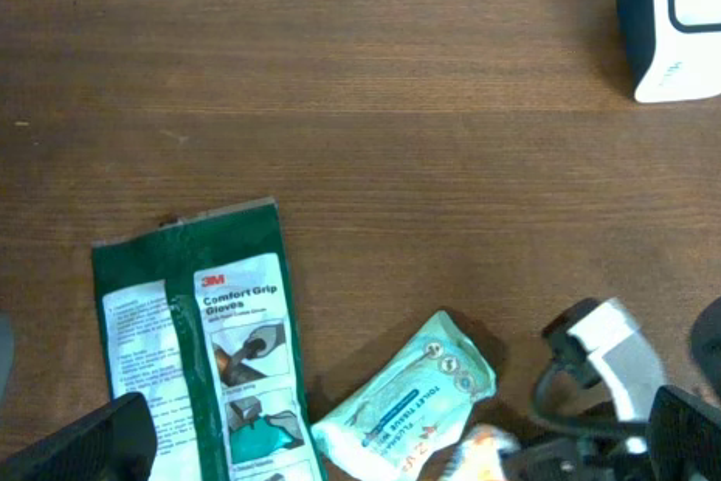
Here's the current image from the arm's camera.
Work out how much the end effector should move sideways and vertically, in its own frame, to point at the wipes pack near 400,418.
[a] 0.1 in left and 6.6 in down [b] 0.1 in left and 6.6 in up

[a] 0.1 in left and 6.6 in down

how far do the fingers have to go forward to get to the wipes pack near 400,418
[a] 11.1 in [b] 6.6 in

[b] 6.6 in

